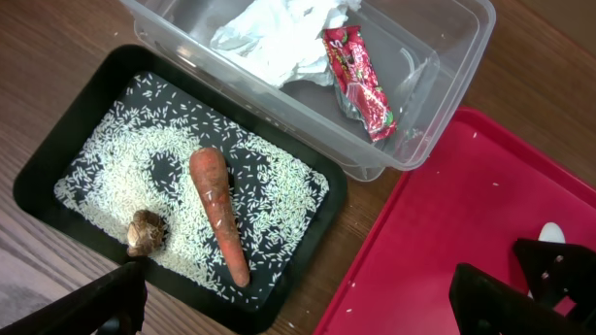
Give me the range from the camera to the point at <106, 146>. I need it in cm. 33.0 cm
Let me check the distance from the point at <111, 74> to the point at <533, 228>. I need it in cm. 50.7 cm
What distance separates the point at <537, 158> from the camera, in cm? 37.5 cm
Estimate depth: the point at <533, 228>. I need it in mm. 377 mm
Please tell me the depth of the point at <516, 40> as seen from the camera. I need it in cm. 40.6 cm
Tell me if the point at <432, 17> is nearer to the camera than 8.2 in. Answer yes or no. No
